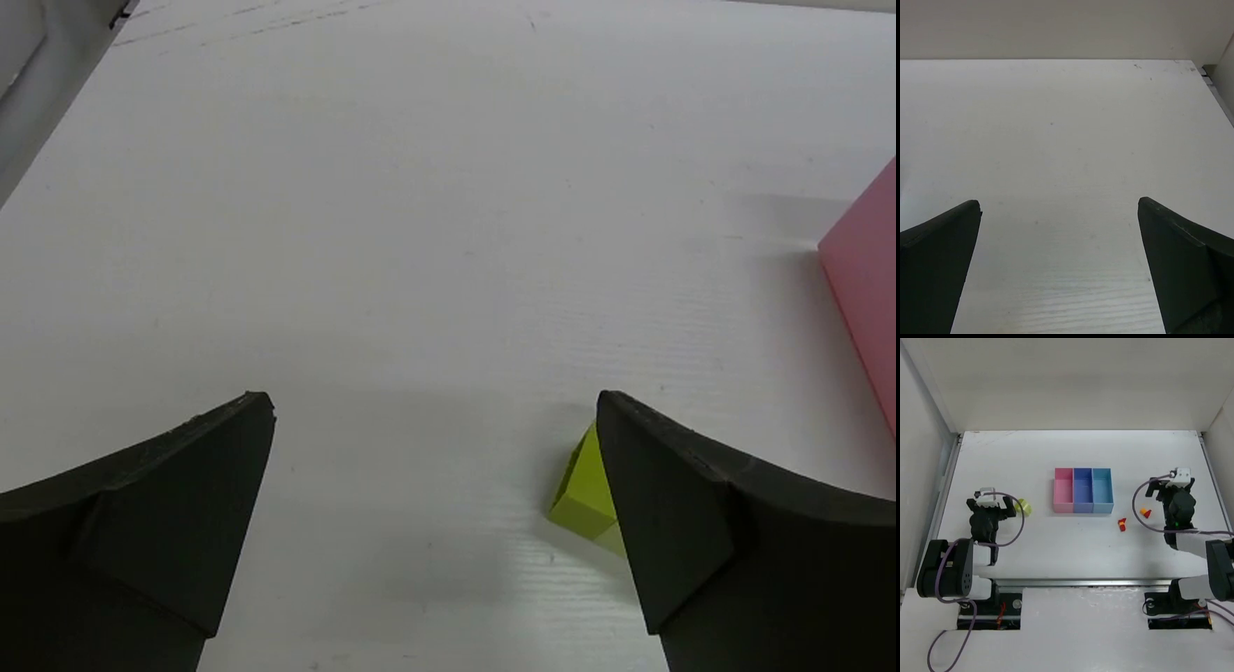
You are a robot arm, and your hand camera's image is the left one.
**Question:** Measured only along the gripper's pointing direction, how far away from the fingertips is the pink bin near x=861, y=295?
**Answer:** 99 millimeters

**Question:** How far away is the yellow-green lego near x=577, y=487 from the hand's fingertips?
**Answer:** 74 millimeters

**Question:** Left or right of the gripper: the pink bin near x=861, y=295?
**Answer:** right

